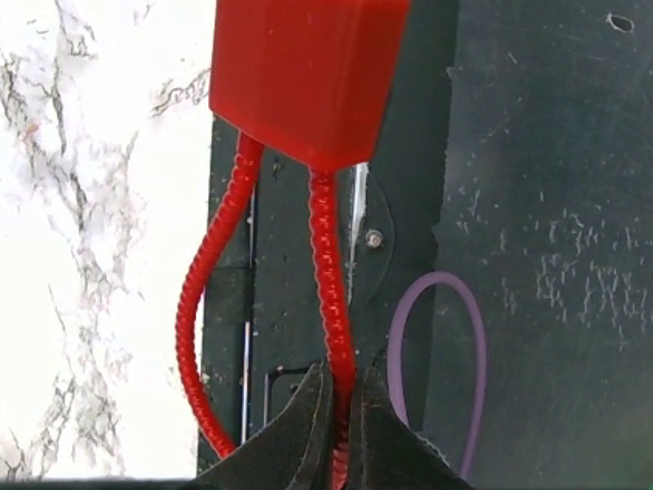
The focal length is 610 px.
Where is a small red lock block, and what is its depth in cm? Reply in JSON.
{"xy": [304, 42], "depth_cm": 9.8}
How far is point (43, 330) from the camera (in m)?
0.327
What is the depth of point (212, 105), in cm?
11.5
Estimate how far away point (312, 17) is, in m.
0.095
